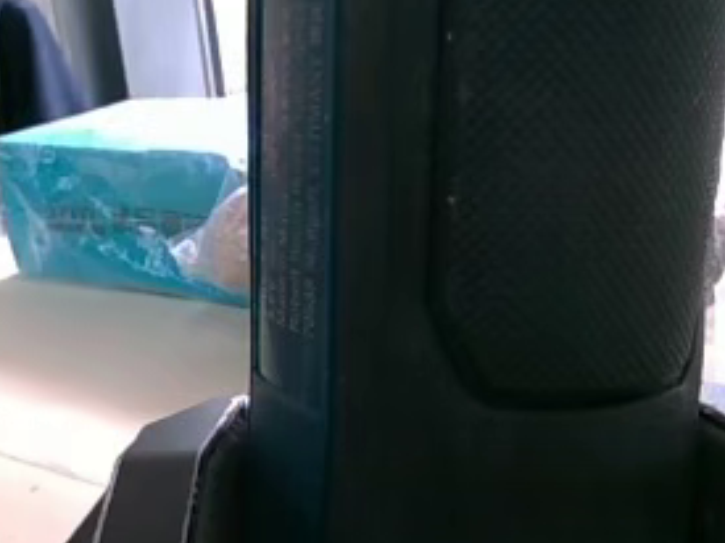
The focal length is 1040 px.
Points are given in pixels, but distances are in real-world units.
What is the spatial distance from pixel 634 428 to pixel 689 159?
1.9cm

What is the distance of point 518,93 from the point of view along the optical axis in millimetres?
68

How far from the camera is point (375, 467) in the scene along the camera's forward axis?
0.240 feet

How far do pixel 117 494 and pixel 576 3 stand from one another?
4.6 centimetres

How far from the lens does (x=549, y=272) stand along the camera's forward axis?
0.230 feet

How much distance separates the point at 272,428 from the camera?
0.259ft

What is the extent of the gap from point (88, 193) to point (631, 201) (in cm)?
61.2

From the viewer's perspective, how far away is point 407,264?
7.0 centimetres

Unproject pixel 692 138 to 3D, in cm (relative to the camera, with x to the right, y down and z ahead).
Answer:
(2.2, -0.9, 7.1)

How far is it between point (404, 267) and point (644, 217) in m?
0.017

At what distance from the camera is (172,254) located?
610 millimetres

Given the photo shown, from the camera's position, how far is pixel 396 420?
72 millimetres

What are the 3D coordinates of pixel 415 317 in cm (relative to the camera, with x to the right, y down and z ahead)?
(0.4, 0.3, 7.1)

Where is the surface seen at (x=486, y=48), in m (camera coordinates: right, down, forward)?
(0.008, -0.014, 0.067)

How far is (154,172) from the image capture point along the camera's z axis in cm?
62.5

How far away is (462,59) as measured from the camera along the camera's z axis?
0.220 ft
